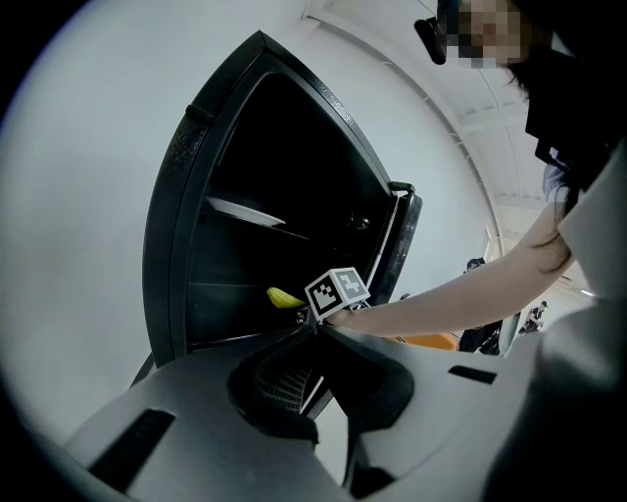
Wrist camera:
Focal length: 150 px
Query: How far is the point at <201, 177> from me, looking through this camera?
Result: 3.2 in
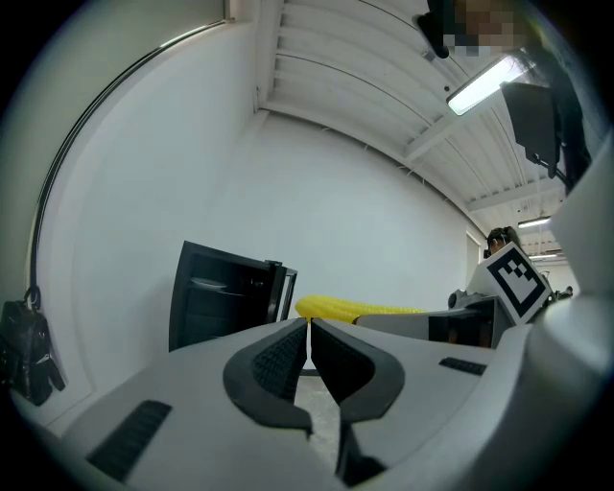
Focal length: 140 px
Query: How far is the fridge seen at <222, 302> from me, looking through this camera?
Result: 29.0 in
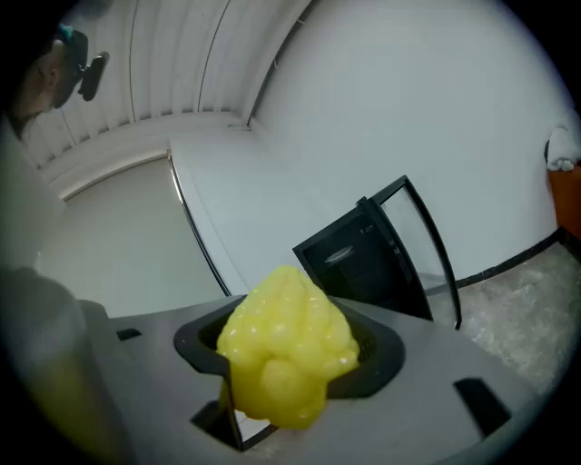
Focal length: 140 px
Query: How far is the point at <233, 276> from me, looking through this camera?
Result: 32.2 in
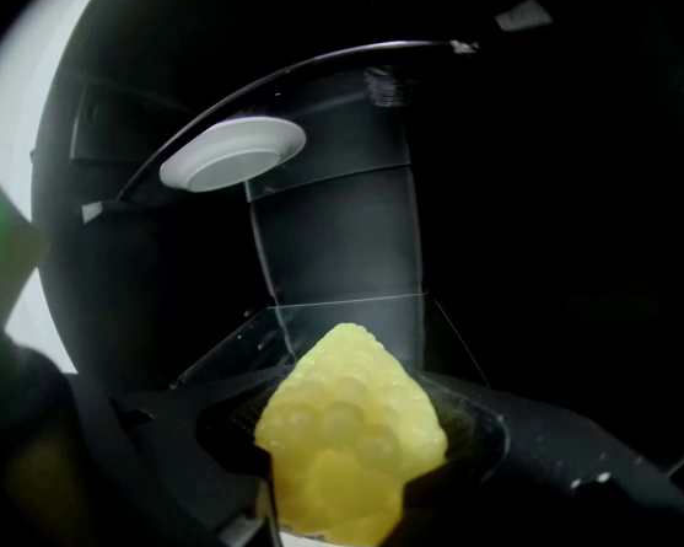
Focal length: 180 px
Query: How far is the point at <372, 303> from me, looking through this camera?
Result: 12.3 in
